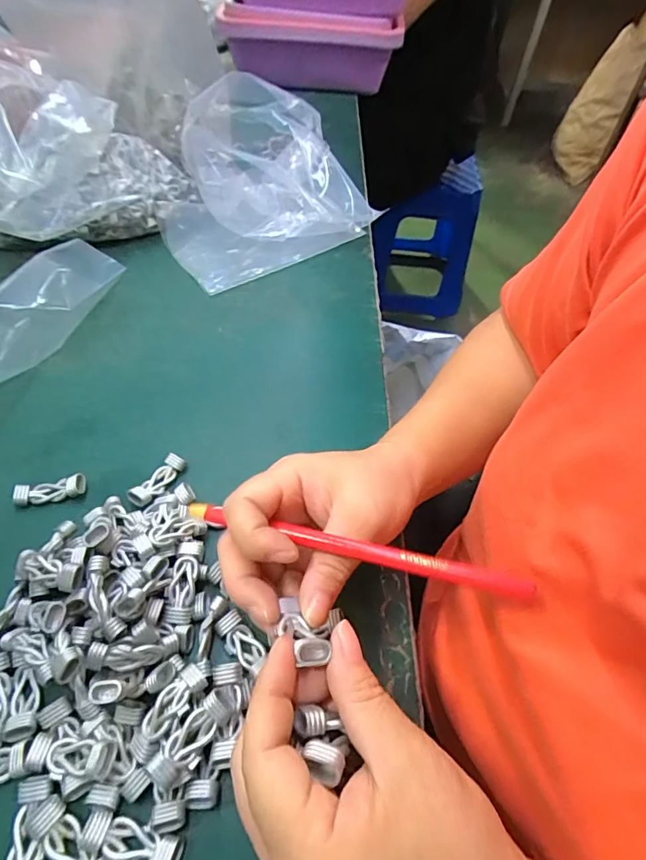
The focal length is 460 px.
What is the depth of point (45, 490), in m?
0.317
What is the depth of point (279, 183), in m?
0.455
